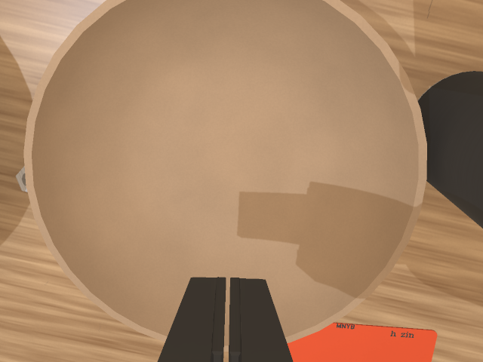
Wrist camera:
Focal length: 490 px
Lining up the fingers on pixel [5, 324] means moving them 0.12 m left and 0.09 m down.
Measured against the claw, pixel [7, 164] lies left.
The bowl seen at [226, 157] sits 0.11 m from the gripper's fingertips.
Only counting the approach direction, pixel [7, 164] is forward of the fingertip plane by 0.11 m.
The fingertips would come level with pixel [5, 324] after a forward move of 0.11 m.
